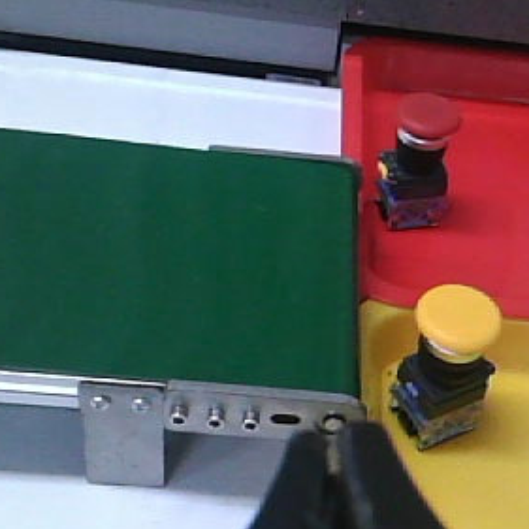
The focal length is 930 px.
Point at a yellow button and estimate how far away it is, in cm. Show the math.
Location: (456, 315)
Edges: (429, 289), (486, 347)
Size in the image = sqrt((486 - 429)^2 + (347 - 289)^2) = 81 px
True size ≈ 3.7 cm
Distance from the camera = focal length * true size / size in the image = 930 * 3.7 / 81 = 42.5 cm
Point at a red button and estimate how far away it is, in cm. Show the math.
Location: (432, 117)
Edges: (398, 116), (460, 116)
Size in the image = 460 - 398 = 62 px
True size ≈ 3.4 cm
Distance from the camera = focal length * true size / size in the image = 930 * 3.4 / 62 = 51.0 cm
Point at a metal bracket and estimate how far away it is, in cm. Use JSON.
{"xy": [125, 415], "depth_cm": 37.1}
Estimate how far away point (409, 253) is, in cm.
53.2
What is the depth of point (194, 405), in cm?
36.7
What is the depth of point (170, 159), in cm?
46.2
